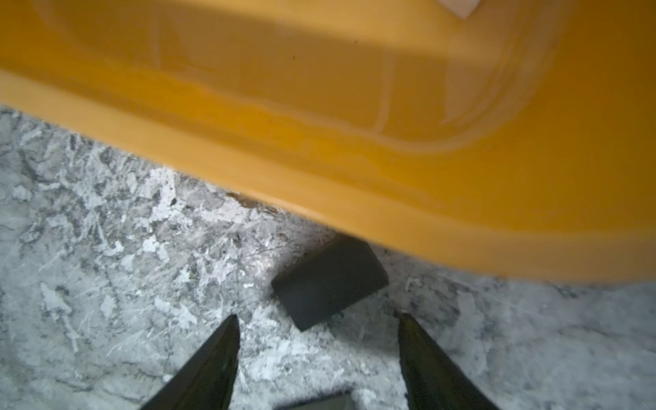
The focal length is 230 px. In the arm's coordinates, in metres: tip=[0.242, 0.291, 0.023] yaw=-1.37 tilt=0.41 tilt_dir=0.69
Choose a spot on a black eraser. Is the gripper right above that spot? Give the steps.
Black eraser: pixel (328, 279)
Spot straight below the gripper: (323, 325)
Error right in the image ≈ 0.003 m
Error up in the image ≈ 0.020 m
Image right, in the arm's axes = (cos(yaw), sin(yaw)) = (cos(-1.37), sin(-1.37)) = (0.199, -0.980)
Image up, in the arm's axes = (-sin(yaw), cos(yaw)) = (0.980, 0.199)
Move = error right × image right + error up × image up = 0.003 × (0.199, -0.980) + 0.020 × (0.980, 0.199) = (0.020, 0.001) m
Goal = tip + move = (0.242, 0.291) + (0.020, 0.001) = (0.262, 0.292) m
Distance to move = √(0.020² + 0.001²) = 0.02002 m
Lined up (within 0.02 m)? 0.02002 ≥ 0.02, so no
